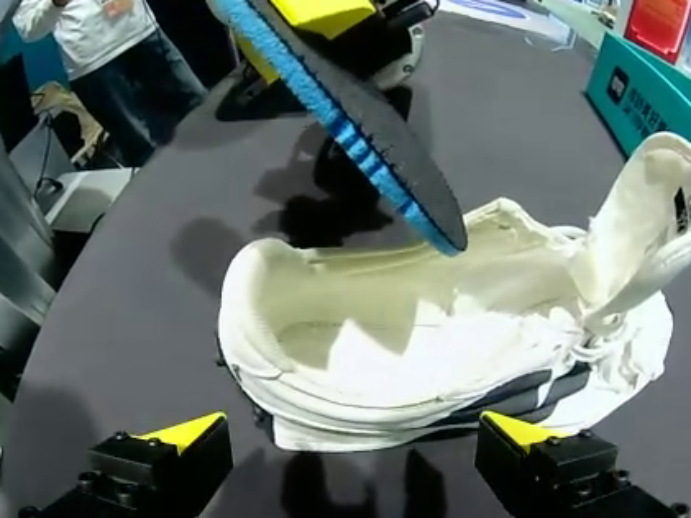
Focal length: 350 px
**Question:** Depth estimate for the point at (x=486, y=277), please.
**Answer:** About 6.3 inches.

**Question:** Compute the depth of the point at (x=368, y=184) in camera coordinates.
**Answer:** About 12.3 inches.

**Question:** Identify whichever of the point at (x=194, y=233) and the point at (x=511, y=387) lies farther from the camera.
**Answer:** The point at (x=194, y=233).

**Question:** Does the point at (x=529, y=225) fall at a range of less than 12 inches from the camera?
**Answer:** Yes.

